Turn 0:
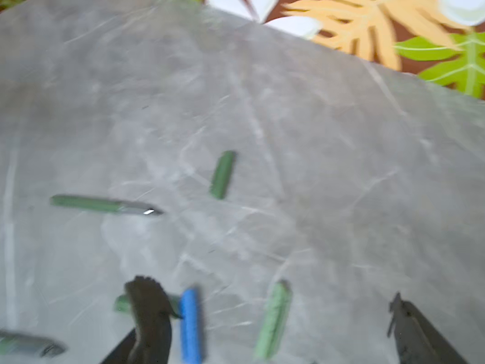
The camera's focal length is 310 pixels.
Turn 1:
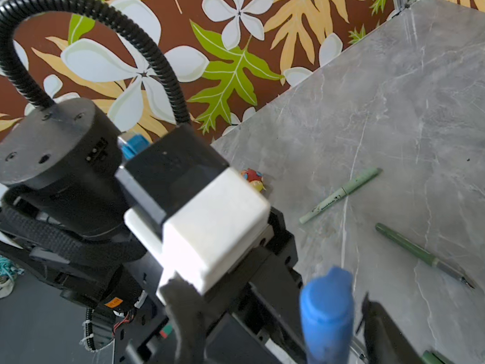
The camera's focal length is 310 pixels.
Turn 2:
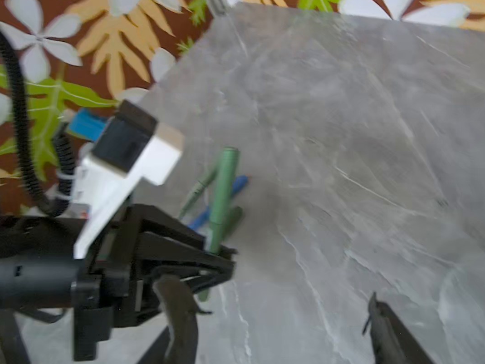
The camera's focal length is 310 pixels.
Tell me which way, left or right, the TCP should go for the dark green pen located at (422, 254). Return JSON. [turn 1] {"answer": "right"}
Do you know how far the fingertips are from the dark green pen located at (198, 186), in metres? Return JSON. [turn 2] {"answer_m": 0.382}
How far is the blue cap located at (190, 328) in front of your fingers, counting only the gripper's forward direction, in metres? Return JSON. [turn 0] {"answer_m": 0.111}
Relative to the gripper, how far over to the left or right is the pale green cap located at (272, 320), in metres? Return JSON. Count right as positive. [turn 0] {"right_m": -0.005}
